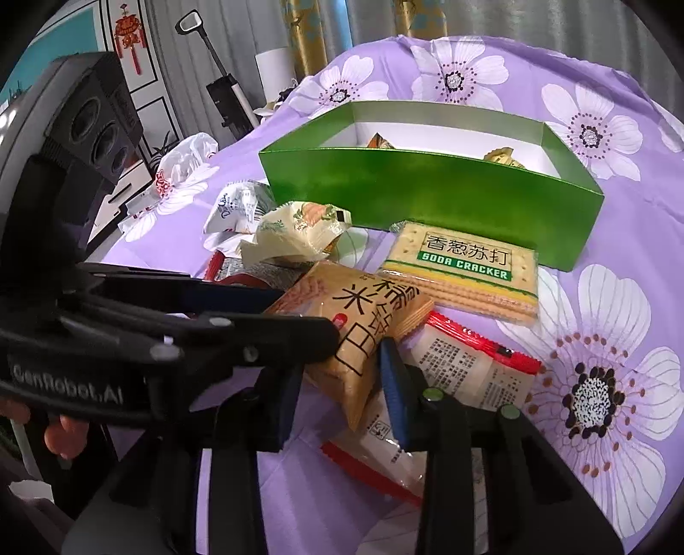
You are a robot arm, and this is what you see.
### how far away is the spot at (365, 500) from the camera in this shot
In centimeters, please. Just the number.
8.2

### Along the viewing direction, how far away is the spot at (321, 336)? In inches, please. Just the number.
3.8

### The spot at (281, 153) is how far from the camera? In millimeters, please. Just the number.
189

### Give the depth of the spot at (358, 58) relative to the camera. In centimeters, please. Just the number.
48.1

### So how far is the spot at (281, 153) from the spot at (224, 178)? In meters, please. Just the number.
0.208

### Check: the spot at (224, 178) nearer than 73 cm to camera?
Yes.

